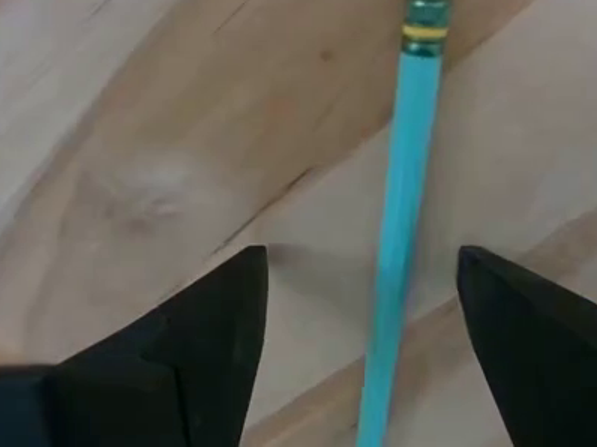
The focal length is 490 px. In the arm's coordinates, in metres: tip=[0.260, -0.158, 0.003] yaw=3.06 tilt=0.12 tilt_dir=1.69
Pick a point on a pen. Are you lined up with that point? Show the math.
Pen: pixel (404, 192)
Spot straight below the gripper: (358, 223)
Error right in the picture ~ 0.009 m
Error up in the picture ~ 0.015 m
Picture right, in the arm's axes = (cos(yaw), sin(yaw)) = (cos(3.06), sin(3.06)) = (-0.997, 0.082)
Picture up, in the arm's axes = (-sin(yaw), cos(yaw)) = (-0.082, -0.997)
Move = error right * picture right + error up * picture up = 0.009 * (-0.997, 0.082) + 0.015 * (-0.082, -0.997) = (-0.010, -0.014) m
Goal = tip + move = (0.260, -0.158) + (-0.010, -0.014) = (0.250, -0.172) m
Distance to move = sqrt((-0.010)**2 + (-0.014)**2) = 0.017 m
Lined up (within 0.02 m)? 0.017 < 0.02, so yes
